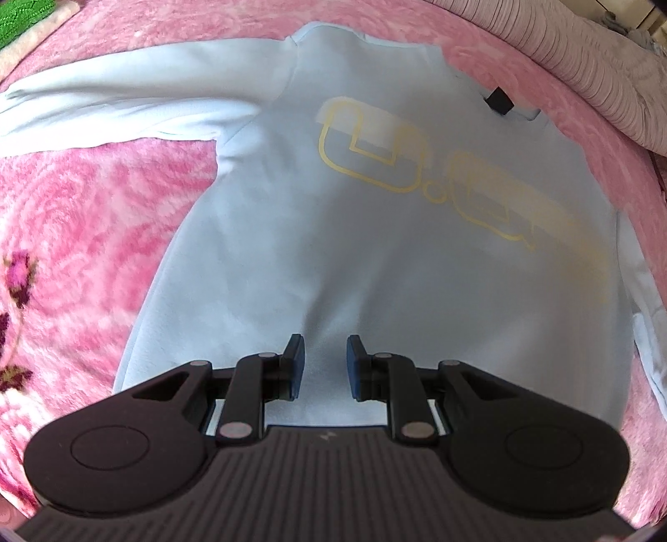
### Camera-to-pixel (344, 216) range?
Depth: 21.9 cm.

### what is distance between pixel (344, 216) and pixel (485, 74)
Looks like 33.5 cm.

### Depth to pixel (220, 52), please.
Roughly 26.0 cm.

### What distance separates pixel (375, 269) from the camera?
Maybe 20.9 cm.

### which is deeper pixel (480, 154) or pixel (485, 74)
It's pixel (485, 74).

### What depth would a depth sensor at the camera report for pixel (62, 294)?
15.8 cm.

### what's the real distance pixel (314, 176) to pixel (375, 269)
roughly 8.4 cm

